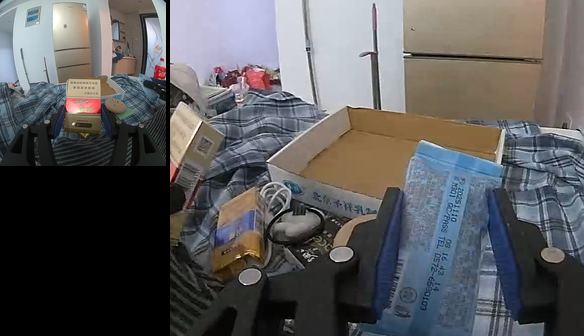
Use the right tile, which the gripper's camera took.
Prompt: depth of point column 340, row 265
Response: 7.7 cm.

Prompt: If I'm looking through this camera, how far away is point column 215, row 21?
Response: 257.2 cm.

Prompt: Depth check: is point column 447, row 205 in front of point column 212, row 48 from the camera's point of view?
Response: Yes.

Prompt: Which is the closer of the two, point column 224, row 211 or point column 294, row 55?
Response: Point column 224, row 211.

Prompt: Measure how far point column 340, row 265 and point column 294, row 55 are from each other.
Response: 191.3 cm.

